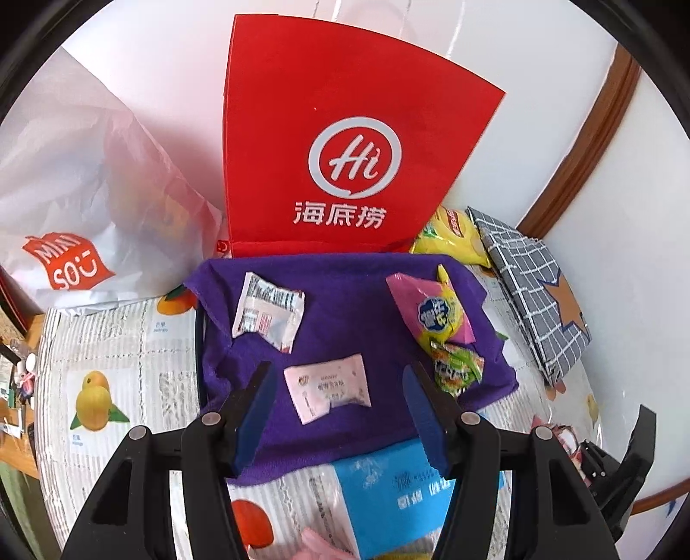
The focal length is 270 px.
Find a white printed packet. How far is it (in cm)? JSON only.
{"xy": [269, 309], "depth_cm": 24.8}
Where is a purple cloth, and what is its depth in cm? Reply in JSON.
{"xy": [350, 312], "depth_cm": 30.0}
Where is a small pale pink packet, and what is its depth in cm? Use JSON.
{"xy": [317, 387], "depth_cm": 22.7}
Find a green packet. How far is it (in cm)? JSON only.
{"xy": [458, 366], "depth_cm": 23.9}
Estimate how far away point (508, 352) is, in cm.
32.7
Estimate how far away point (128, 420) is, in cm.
17.2
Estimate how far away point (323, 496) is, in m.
0.187
